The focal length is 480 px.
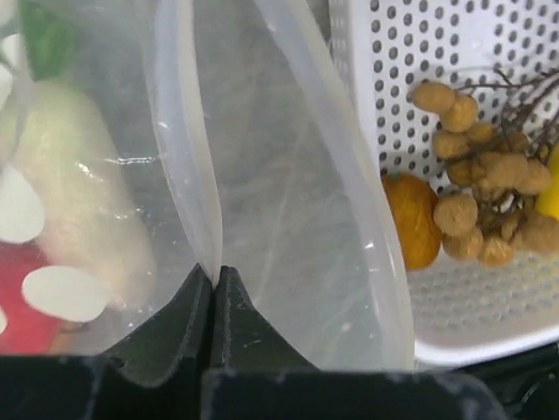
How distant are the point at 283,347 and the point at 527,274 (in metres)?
0.33

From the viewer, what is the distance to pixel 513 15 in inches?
12.85

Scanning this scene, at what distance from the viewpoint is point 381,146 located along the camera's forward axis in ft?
1.08

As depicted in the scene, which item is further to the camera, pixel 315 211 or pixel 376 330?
pixel 376 330

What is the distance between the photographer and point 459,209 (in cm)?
29.6

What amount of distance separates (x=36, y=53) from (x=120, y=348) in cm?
22.8

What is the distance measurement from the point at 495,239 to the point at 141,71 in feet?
0.82

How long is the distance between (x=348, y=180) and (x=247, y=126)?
0.08 meters

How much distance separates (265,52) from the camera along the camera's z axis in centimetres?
29.1

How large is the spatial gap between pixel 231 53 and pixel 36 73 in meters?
0.11

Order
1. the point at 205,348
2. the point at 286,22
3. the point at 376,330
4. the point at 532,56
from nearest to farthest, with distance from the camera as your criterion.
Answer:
the point at 205,348 < the point at 286,22 < the point at 532,56 < the point at 376,330

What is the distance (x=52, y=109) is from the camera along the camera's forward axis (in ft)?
0.84

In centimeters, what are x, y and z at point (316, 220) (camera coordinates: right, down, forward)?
(2.5, 0.7, 34.2)

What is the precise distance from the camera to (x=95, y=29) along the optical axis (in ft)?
0.86

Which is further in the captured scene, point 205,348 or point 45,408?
point 205,348

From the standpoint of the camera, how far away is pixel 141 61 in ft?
0.92

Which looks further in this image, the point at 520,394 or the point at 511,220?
the point at 520,394

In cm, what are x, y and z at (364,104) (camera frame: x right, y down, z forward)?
(3.8, -4.7, 22.2)

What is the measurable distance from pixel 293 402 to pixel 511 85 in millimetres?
331

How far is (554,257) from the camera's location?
364 millimetres

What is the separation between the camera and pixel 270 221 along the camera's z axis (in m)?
0.33

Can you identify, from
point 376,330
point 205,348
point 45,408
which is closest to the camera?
point 45,408

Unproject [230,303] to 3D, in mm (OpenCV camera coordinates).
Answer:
(-11, 21, 107)
